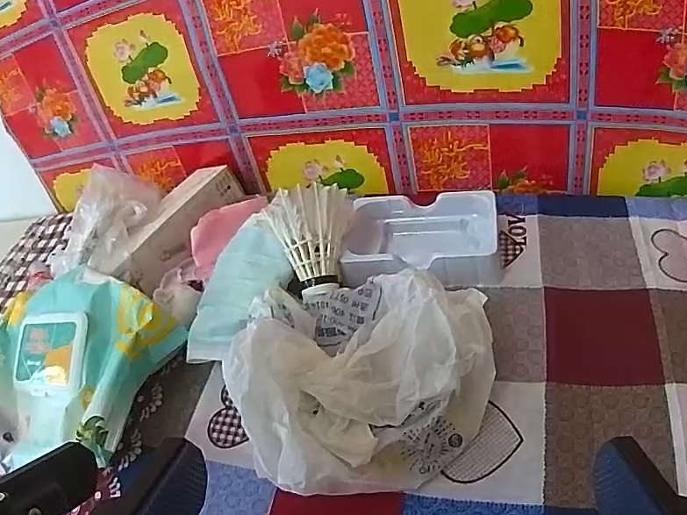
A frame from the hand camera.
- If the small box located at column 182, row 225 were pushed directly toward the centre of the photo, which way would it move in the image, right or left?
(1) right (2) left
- (1)
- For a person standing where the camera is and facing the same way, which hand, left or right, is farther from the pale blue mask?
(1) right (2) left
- (1)
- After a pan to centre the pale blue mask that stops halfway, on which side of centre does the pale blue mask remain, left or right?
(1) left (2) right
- (1)
